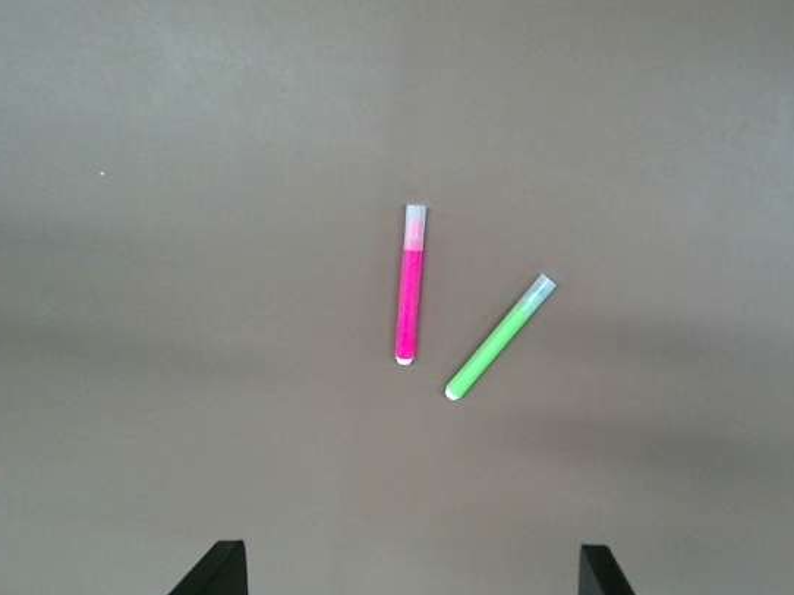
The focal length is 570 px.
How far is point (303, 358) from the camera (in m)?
0.494
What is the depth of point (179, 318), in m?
0.485
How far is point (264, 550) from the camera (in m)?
0.549
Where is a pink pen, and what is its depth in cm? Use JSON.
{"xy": [412, 263], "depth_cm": 46.0}
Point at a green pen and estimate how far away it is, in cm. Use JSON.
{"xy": [542, 287], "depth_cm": 46.4}
